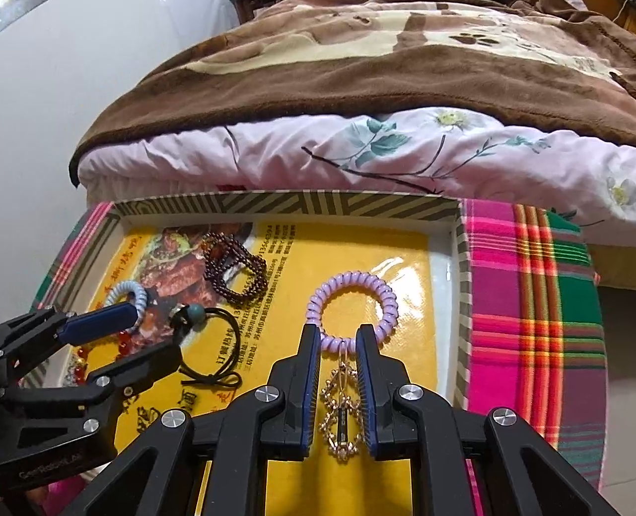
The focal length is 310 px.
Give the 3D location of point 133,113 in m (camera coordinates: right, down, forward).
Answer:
(-0.441, -0.339, 0.570)

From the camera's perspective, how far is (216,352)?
0.18 meters

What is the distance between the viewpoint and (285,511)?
11.8cm

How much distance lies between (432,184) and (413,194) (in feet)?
0.65

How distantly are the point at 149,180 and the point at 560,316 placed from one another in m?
0.66

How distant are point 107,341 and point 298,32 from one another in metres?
0.82

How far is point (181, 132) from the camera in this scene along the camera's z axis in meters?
0.50

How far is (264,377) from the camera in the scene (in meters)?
0.17

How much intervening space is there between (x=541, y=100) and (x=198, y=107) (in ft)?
2.14

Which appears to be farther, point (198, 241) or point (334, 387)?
point (198, 241)

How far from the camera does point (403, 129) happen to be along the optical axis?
1.219 feet

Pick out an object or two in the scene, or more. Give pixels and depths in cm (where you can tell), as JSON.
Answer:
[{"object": "plaid cloth", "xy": [535, 297], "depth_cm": 15.5}, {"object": "purple coil band", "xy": [318, 302]}, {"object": "gold chain", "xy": [339, 416]}]

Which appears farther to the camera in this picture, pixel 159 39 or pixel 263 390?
pixel 159 39

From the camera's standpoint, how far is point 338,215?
20.9cm

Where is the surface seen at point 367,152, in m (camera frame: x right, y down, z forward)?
(0.062, -0.135, 0.372)

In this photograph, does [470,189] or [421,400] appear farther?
[470,189]

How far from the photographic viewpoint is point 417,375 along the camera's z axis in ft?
0.49

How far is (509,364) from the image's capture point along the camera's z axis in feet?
0.46
